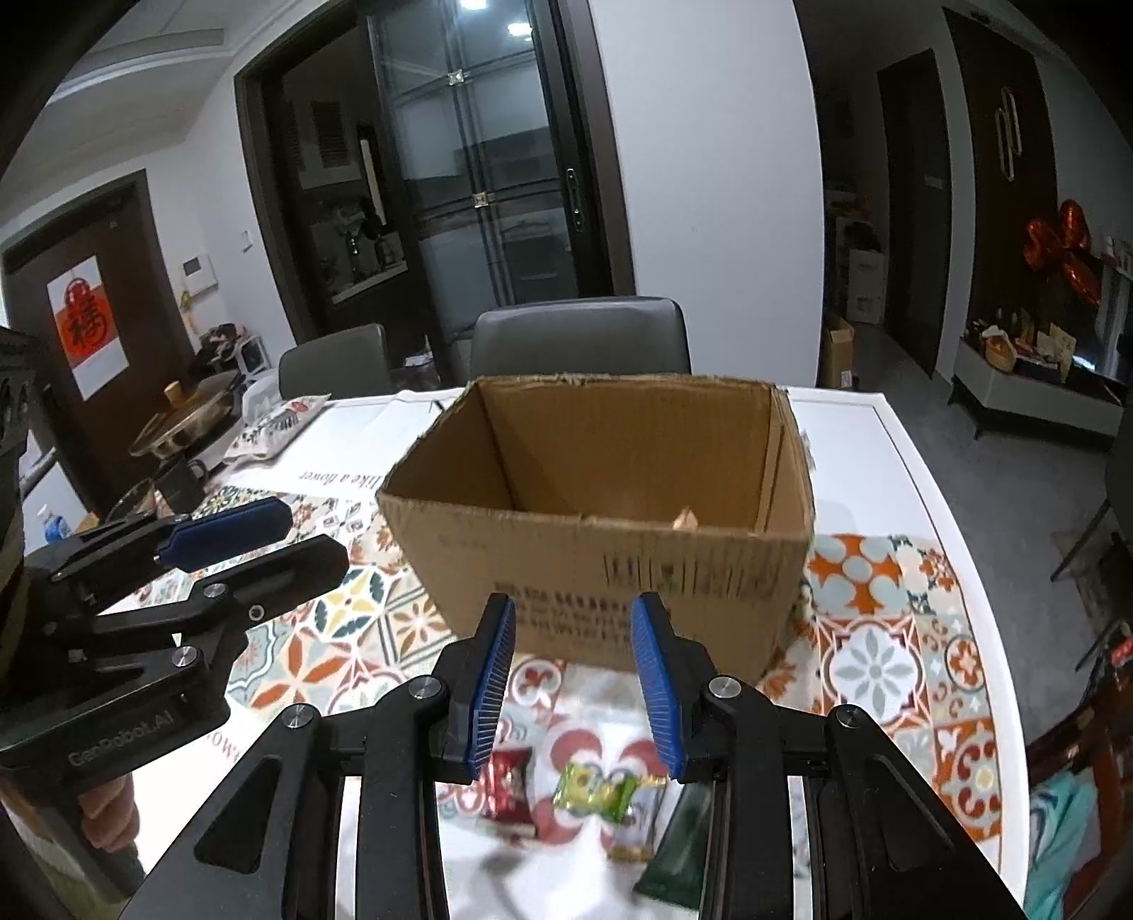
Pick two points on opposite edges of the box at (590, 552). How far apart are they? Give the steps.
Physical size ≈ 19.9 cm
Endpoints: (580, 661), (608, 377)
Apparent size = sqrt((608 - 580)^2 + (661 - 377)^2) = 285 px
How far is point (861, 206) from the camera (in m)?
2.330
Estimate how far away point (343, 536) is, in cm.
45.4
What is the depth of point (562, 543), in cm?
20.3
